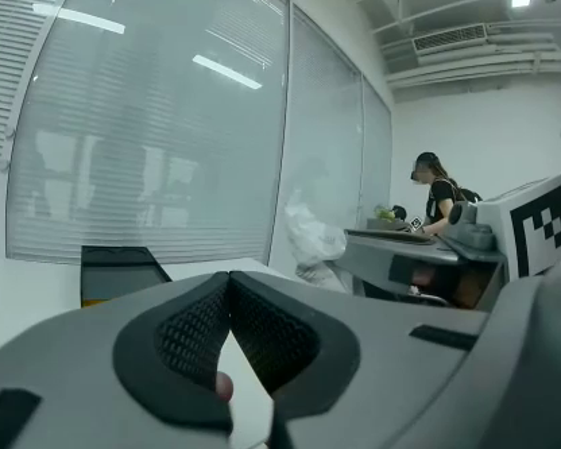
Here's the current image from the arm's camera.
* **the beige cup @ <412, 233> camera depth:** No beige cup visible
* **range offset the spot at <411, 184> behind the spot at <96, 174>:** 207.2 cm
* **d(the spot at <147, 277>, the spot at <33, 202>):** 41.3 cm
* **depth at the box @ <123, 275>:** 39.6 cm
